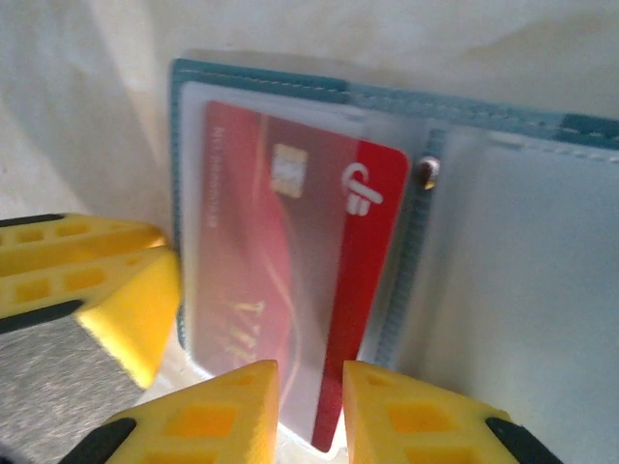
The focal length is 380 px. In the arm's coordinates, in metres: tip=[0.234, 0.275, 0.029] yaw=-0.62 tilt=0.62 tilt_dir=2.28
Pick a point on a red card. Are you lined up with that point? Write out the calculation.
Red card: pixel (280, 280)
Going straight down, the gripper lands at: (323, 369)
Offset right in the image: about -0.013 m
Offset up in the image: about 0.022 m
Image right, in the arm's axes = (cos(yaw), sin(yaw)) = (cos(-0.62), sin(-0.62)) = (0.814, -0.581)
Image up, in the arm's axes = (-sin(yaw), cos(yaw)) = (0.581, 0.814)
Move = offset right * image right + offset up * image up = -0.013 * (0.814, -0.581) + 0.022 * (0.581, 0.814) = (0.002, 0.025) m
Goal = tip + move = (0.234, 0.275) + (0.002, 0.025) = (0.236, 0.300) m
Distance to move = sqrt(0.002^2 + 0.025^2) = 0.025 m
Lined up (within 0.02 m)? 0.025 >= 0.02, so no
